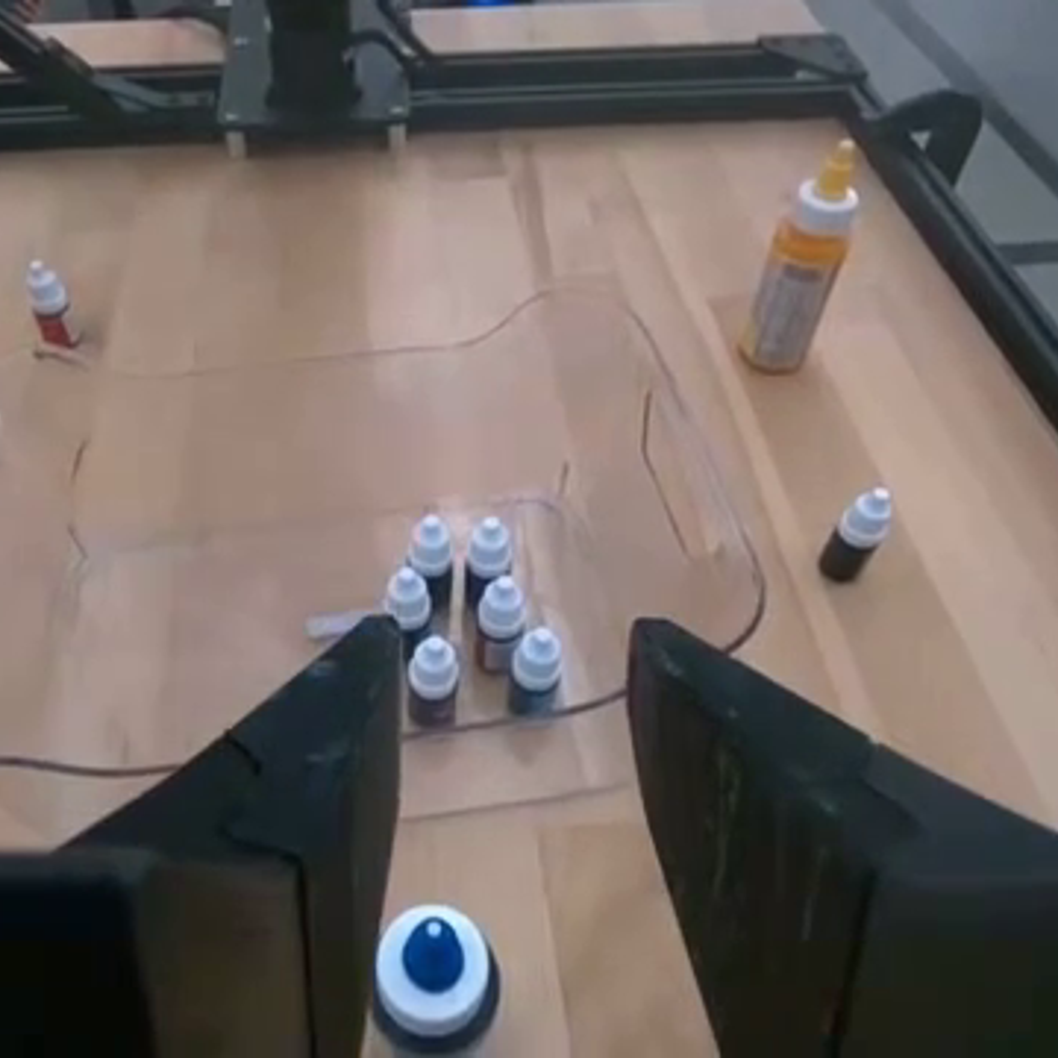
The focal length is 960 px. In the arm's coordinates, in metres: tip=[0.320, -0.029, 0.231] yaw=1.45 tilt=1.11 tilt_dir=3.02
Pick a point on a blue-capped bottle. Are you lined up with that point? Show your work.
Blue-capped bottle: at (436, 971)
Going straight down, the gripper lands: below the image
Gap right in the image ≈ -0.008 m
Gap up in the image ≈ 0.017 m
Image right, in the arm's axes = (cos(yaw), sin(yaw)) = (cos(1.45), sin(1.45)) = (0.121, 0.993)
Image up, in the arm's axes = (-sin(yaw), cos(yaw)) = (-0.993, 0.121)
Move = gap right × image right + gap up × image up = -0.008 × (0.121, 0.993) + 0.017 × (-0.993, 0.121) = (-0.018, -0.006) m
Target = tip + move = (0.320, -0.029) + (-0.018, -0.006) = (0.302, -0.035) m
Distance to move = √((-0.018)² + (-0.006)²) = 0.019 m
Lined up (within 0.02 m)? 0.019 < 0.02, so yes
